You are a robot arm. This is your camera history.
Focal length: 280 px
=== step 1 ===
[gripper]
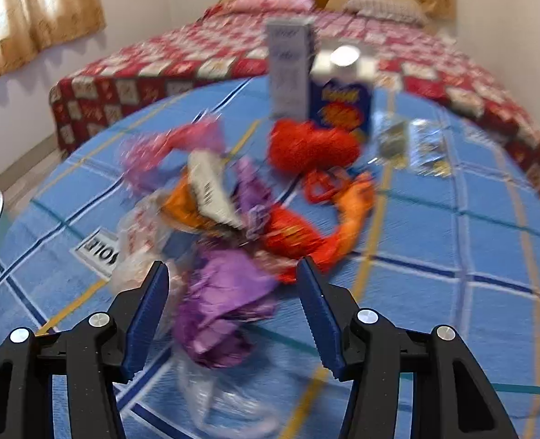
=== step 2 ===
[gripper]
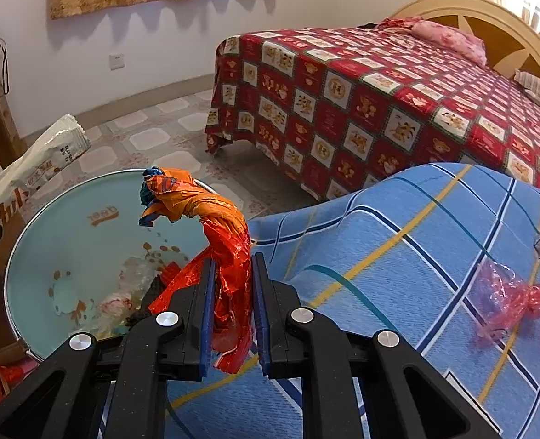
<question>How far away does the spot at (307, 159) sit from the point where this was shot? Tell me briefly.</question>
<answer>The camera is 85.8 centimetres from the spot at (307, 159).</answer>
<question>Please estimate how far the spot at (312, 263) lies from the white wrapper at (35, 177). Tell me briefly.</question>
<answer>Somewhere around 22.9 centimetres.</answer>
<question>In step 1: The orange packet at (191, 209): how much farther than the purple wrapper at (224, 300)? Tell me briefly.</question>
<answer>3.8 centimetres farther.</answer>
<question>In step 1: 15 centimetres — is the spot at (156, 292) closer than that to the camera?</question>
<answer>Yes</answer>
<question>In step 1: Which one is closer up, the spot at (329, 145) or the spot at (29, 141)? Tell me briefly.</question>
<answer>Closer: the spot at (329, 145)</answer>
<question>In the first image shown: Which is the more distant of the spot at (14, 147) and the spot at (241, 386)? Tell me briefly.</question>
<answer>Looks like the spot at (14, 147).</answer>
